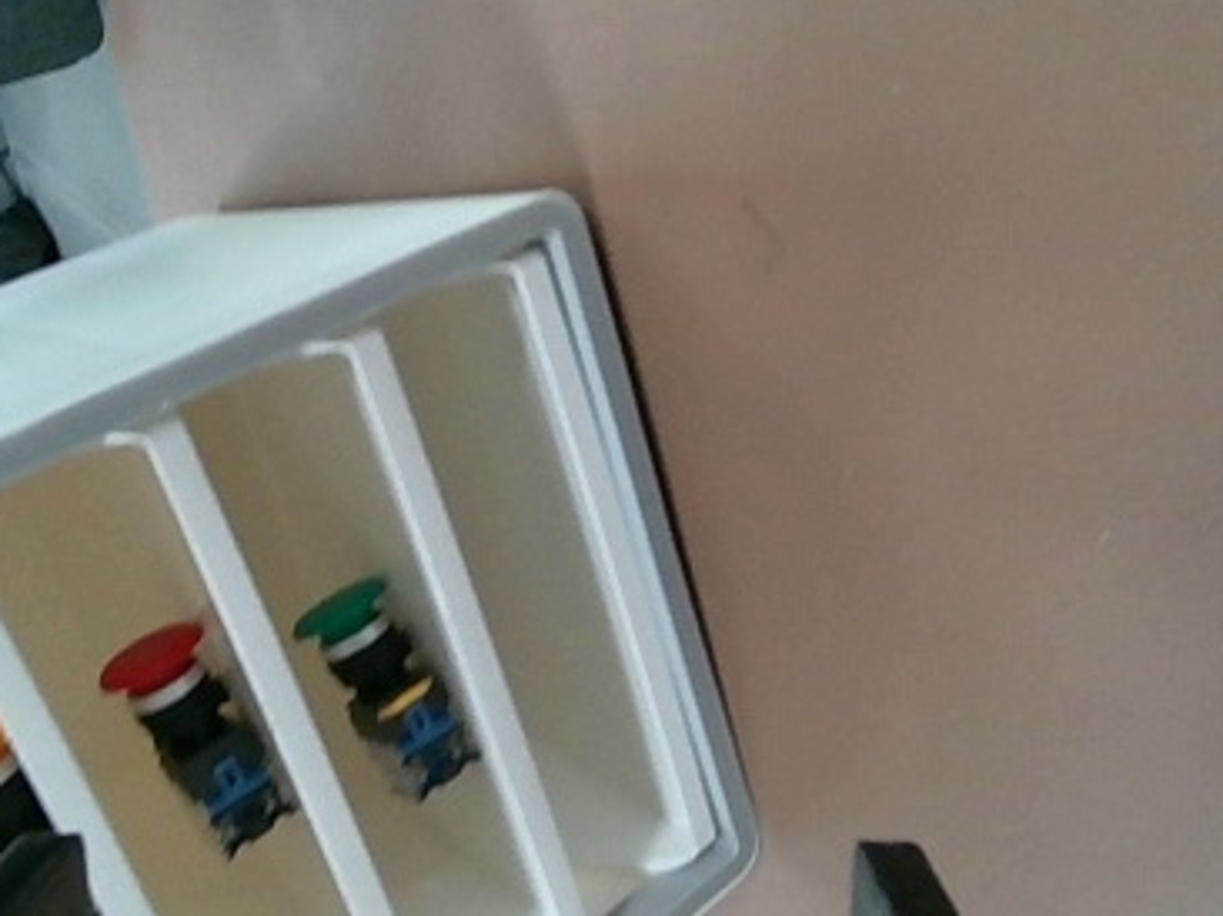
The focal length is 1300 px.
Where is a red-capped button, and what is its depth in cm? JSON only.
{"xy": [182, 727], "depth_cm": 44.5}
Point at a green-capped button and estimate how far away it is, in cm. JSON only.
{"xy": [379, 660], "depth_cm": 47.2}
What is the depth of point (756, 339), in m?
0.392
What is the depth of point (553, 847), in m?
0.463
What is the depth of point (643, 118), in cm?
39.1
